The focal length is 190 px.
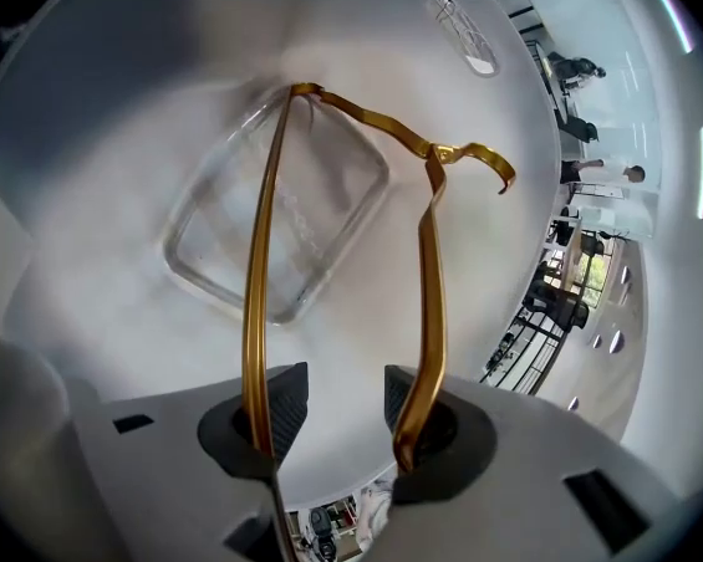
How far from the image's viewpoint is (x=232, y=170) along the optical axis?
0.179 meters

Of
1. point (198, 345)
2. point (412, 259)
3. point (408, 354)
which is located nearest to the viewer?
point (198, 345)

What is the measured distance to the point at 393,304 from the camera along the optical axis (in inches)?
13.60

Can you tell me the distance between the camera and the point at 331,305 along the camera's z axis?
0.295 m

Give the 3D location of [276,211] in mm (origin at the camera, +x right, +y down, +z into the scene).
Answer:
(-95, -87, 219)

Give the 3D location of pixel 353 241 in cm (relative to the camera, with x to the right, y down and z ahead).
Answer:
(0.4, -5.8, 27.5)

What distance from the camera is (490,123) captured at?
0.371 m

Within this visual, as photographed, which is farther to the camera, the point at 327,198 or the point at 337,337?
the point at 337,337

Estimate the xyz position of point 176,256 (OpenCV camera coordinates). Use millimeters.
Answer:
(-216, -28, 179)

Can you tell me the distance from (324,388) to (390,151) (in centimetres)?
44.6

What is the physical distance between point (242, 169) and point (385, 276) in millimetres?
264

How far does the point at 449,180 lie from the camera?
0.354m

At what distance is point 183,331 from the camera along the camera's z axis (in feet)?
0.716

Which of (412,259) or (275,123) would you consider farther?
(412,259)

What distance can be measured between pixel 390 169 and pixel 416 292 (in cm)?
22.8

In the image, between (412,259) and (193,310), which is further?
(412,259)

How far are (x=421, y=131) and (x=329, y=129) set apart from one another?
0.695 feet

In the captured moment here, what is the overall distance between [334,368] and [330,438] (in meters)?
0.268

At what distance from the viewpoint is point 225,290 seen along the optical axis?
0.719ft

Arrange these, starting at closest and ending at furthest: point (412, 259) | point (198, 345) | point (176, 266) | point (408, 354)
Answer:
point (176, 266) < point (198, 345) < point (412, 259) < point (408, 354)

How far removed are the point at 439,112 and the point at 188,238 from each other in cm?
51.6

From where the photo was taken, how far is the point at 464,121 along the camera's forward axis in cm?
33.4

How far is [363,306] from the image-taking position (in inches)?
12.62
